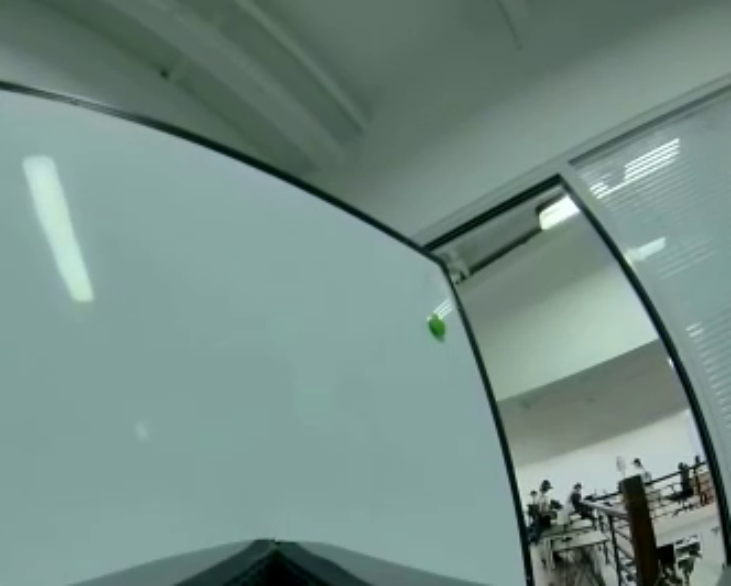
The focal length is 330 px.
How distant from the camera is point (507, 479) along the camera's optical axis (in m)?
0.37

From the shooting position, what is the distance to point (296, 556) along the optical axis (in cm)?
7.7

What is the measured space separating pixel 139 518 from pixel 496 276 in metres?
3.21

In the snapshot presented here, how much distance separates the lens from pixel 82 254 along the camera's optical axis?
16.8 cm

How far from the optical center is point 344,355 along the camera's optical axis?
28.2cm

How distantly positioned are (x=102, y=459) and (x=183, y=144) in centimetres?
31.9

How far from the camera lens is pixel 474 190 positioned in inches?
58.28

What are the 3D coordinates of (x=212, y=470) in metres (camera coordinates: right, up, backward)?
(-0.081, -0.095, -0.149)

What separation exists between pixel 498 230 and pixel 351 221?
2773 millimetres

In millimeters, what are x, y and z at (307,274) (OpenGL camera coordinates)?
(-53, 18, -313)

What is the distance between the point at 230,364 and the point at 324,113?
2184 millimetres

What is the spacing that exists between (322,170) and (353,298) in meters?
2.00

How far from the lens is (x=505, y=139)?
151.0 cm

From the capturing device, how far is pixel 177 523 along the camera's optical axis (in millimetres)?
119

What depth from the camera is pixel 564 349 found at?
248.5 centimetres

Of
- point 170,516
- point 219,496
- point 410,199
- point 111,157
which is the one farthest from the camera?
point 410,199

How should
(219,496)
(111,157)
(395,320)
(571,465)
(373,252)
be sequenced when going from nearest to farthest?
(219,496) → (111,157) → (395,320) → (373,252) → (571,465)

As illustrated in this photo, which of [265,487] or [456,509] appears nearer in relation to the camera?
[265,487]

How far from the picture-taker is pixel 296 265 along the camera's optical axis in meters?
0.31

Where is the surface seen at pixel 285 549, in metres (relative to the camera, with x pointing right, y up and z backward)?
(-0.021, -0.078, -0.080)

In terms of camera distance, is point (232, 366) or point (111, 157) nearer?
point (232, 366)

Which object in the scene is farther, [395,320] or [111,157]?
[395,320]

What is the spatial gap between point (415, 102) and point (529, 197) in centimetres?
97.0
